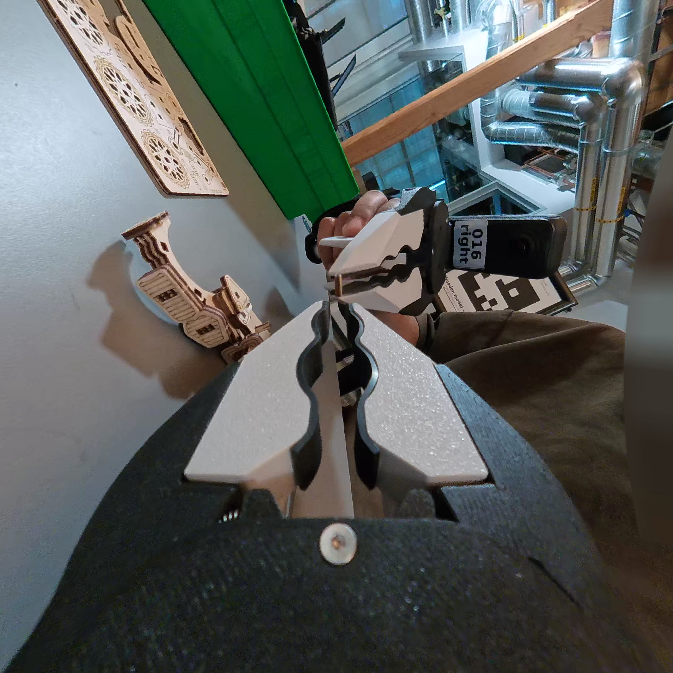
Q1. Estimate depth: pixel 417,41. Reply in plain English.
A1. The camera is separated from pixel 417,41 by 4.891 metres.

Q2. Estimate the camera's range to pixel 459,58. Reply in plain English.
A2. In camera coordinates, pixel 459,58 has a depth of 3.460 metres.

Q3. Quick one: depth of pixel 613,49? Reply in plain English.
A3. Pixel 613,49 lies at roughly 1.904 metres from the camera.

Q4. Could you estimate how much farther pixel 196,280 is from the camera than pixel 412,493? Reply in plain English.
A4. Seen from the camera, pixel 196,280 lies further off than pixel 412,493 by about 0.112 metres.

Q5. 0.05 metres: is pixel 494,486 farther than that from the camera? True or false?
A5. true

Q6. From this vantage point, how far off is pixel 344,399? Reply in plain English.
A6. The distance from the camera to pixel 344,399 comes out to 0.660 metres.

